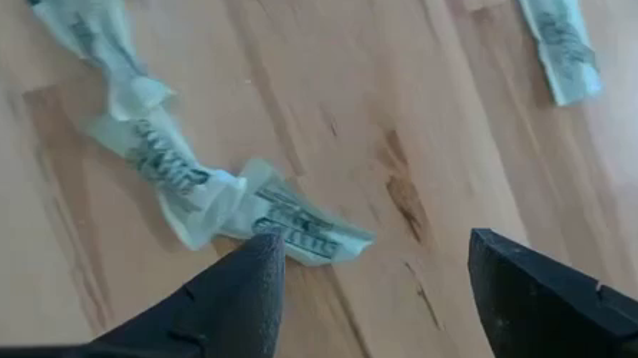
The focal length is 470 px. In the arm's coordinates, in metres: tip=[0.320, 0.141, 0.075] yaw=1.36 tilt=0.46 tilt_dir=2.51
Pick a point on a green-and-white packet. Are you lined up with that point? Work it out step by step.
Green-and-white packet: at (323, 238)
Where the gripper would land: (324, 223)
Error right in the picture: about -0.001 m
Error up in the picture: about -0.006 m
Picture right, in the arm's axes = (cos(yaw), sin(yaw)) = (cos(1.36), sin(1.36)) = (0.209, 0.978)
Picture up, in the arm's axes = (-sin(yaw), cos(yaw)) = (-0.978, 0.209)
Move = error right * picture right + error up * picture up = -0.001 * (0.209, 0.978) + (-0.006) * (-0.978, 0.209) = (0.006, -0.002) m
Target = tip + move = (0.320, 0.141) + (0.006, -0.002) = (0.326, 0.139) m
Length of the move = sqrt(0.006^2 + (-0.002)^2) = 0.006 m
Lined up (within 0.02 m)? 0.006 < 0.02, so yes
